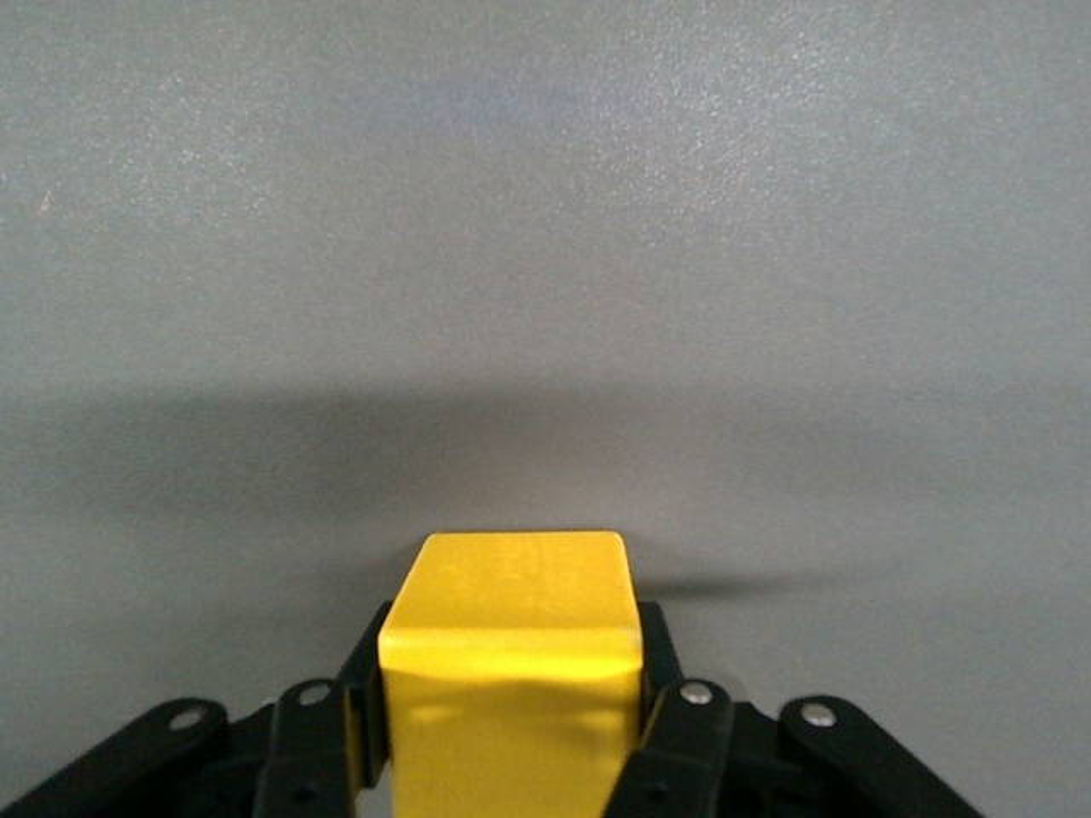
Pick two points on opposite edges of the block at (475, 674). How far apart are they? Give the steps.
True size ≈ 4.9 cm
Edge pixels: (382, 674), (641, 674)
Size in pixels = 641 - 382 = 259 px
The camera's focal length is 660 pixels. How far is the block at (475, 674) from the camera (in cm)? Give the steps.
Depth = focal length × true size / size in pixels = 660 × 4.9 / 259 = 12.5 cm
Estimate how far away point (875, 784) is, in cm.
9.1
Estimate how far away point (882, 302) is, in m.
0.164
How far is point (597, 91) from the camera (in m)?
0.153
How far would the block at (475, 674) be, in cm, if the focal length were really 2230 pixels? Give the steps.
Depth = focal length × true size / size in pixels = 2230 × 4.9 / 259 = 42.2 cm
